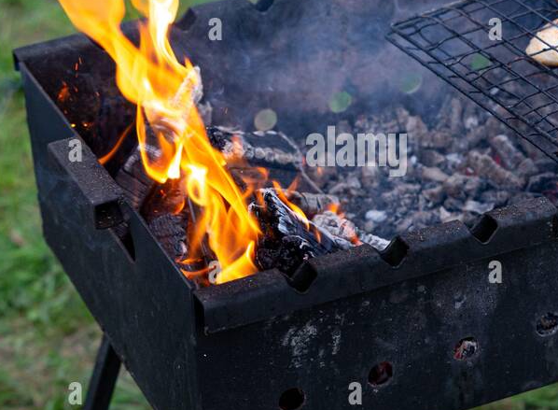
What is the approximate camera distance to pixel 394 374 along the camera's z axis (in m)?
2.43

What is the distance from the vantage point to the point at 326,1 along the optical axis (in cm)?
299

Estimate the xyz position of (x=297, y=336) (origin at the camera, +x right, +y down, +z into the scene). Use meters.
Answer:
(0.03, 0.22, 2.31)

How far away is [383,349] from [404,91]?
3.04 ft

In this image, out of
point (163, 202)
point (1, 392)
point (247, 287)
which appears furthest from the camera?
point (1, 392)

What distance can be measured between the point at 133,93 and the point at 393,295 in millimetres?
745

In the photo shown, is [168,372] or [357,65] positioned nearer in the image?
[168,372]

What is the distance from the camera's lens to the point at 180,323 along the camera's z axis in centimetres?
231

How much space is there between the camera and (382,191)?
2.92m

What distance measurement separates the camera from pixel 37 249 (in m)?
4.55

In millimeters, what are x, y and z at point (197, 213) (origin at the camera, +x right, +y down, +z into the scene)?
(-156, 16, 2609)

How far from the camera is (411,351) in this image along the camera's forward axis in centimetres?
241

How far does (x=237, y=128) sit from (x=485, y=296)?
80 cm

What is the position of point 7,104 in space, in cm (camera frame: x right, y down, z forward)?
(-102, -38, 514)

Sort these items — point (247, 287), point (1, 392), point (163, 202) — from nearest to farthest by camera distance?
point (247, 287), point (163, 202), point (1, 392)

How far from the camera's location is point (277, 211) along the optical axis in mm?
2524

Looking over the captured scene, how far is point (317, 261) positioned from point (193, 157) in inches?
20.4

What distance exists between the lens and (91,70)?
114 inches

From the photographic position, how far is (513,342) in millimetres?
2487

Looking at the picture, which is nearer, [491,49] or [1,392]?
[491,49]

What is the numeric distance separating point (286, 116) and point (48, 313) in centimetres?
161

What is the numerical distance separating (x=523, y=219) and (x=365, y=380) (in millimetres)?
410
